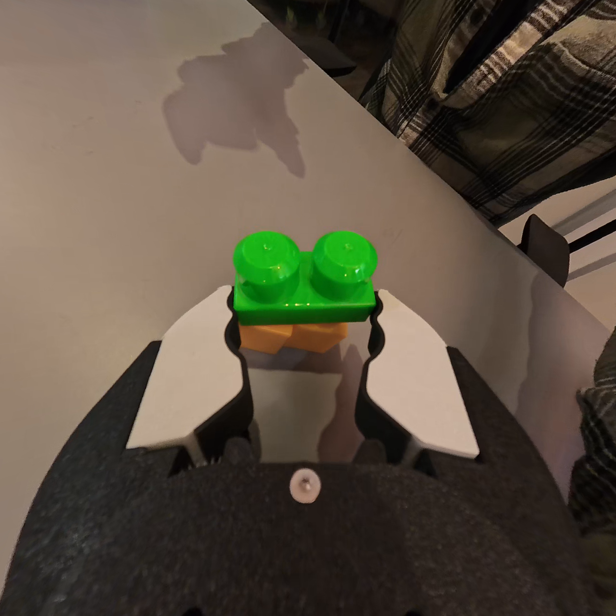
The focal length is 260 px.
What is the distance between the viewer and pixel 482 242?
31.0 cm

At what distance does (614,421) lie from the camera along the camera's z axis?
0.467 ft

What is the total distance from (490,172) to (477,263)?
0.435 feet

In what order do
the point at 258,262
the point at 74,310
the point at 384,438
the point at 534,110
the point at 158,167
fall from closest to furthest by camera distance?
the point at 384,438 → the point at 258,262 → the point at 74,310 → the point at 158,167 → the point at 534,110

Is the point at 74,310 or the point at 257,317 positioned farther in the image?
the point at 74,310

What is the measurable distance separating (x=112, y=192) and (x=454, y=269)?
0.304 meters

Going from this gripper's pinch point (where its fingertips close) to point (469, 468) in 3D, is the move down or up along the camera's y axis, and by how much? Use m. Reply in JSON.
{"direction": "down", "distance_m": 0.045}

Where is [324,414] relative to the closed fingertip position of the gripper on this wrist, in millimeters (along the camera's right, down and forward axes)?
(11, 77, 19)

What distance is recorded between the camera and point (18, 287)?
0.138 meters

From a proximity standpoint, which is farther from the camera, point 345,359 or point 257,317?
point 345,359

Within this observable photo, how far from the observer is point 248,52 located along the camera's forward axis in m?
0.317

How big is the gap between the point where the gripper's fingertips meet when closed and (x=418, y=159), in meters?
0.315

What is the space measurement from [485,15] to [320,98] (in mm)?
184

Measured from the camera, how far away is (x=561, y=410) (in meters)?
0.233

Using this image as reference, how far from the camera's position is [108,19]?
0.837 ft

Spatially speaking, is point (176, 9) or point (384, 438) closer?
point (384, 438)

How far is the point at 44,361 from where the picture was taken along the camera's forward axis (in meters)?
0.128

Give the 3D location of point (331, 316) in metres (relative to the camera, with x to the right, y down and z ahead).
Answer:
(0.011, 0.004, 0.122)

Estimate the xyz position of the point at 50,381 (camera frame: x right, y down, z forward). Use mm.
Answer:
(-125, 36, 126)

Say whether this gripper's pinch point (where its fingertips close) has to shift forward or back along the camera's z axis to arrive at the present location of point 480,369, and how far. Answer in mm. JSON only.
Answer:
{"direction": "forward", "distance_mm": 78}

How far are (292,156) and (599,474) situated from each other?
327mm

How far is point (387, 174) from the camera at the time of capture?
0.304 meters

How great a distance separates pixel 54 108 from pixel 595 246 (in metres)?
1.888

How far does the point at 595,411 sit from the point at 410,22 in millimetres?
451

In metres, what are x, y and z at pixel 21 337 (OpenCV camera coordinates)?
(-0.143, 0.015, 0.129)

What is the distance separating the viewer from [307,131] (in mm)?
288

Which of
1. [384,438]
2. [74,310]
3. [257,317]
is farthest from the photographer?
[74,310]
